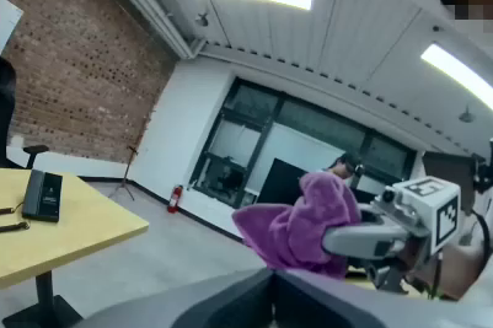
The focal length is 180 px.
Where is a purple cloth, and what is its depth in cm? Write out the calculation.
Pixel: (282, 234)
Edges: (262, 259), (357, 208)
Span in pixels = √((357 - 262)² + (259 - 208)²) = 108 px
True span ≈ 12.2 cm
Depth = focal length × true span / span in pixels = 180 × 12.2 / 108 = 20.3 cm
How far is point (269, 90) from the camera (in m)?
2.98
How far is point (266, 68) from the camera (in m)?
2.57
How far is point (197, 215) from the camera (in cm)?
282.7
